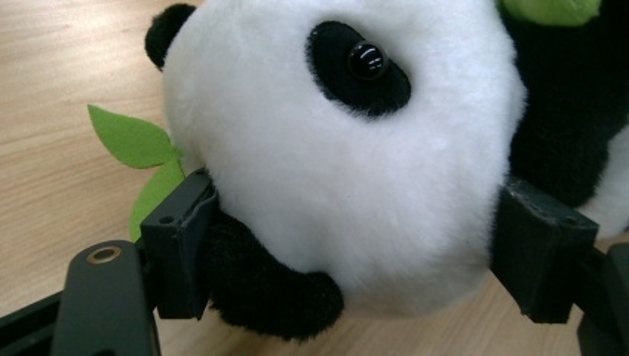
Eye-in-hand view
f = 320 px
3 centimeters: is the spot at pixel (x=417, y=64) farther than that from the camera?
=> Yes
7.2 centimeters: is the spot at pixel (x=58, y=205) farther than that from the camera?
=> Yes
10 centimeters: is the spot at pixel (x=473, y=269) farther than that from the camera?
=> No
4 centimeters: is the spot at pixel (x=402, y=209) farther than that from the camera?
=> Yes
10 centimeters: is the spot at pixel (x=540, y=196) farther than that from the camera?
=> No
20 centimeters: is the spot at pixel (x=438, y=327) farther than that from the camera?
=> No
